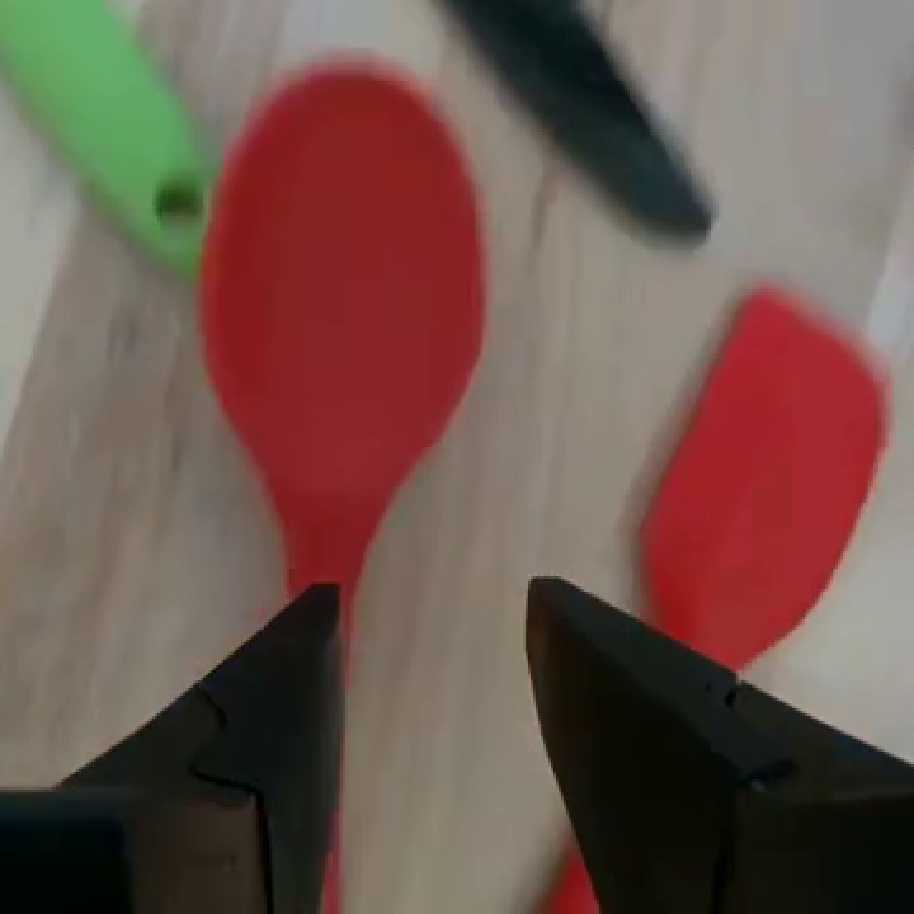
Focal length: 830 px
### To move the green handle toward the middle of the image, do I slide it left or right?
Right.

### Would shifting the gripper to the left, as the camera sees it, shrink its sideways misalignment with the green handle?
Yes.

